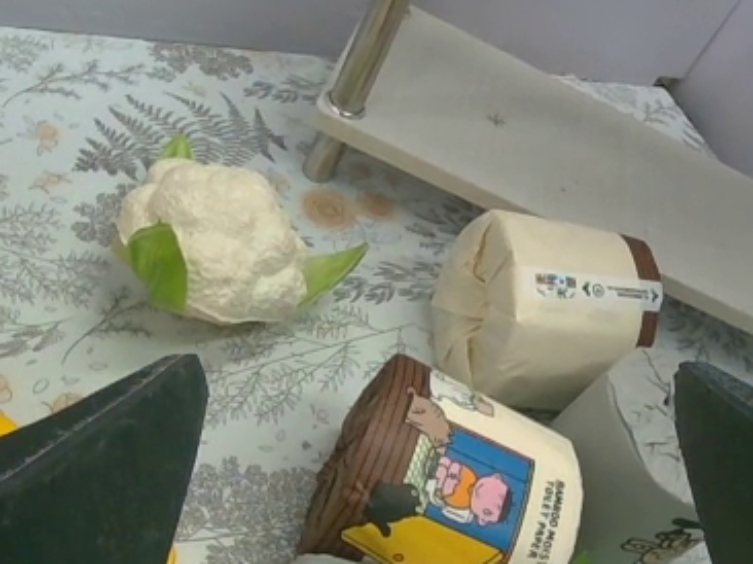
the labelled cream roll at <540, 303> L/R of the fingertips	Right
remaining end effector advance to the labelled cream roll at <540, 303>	8.2 in
